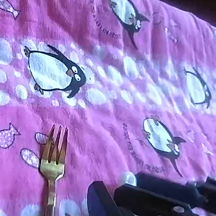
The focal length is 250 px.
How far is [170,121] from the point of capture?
10.11 inches

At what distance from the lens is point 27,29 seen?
209 mm

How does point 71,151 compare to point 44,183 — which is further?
point 71,151

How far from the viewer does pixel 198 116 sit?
0.958ft

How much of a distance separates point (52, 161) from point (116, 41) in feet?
0.478

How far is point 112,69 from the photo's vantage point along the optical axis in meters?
0.251

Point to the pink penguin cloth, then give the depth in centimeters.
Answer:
(115, 57), 25.4 centimeters

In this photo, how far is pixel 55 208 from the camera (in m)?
0.152

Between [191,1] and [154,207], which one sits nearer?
[154,207]

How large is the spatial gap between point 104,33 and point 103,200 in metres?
0.185

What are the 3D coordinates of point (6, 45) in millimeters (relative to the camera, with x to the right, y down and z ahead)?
(-85, -56, 199)

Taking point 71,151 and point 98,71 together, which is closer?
point 71,151

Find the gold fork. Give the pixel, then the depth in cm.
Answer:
(48, 210), 14.8 cm

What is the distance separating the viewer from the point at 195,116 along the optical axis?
289 mm

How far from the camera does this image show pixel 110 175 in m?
0.187

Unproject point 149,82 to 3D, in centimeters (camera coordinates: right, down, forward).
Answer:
(4.6, -2.7, 27.1)

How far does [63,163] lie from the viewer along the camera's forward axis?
0.568ft

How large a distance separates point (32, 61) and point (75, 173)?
4.08 inches

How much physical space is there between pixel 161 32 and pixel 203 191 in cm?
18.8
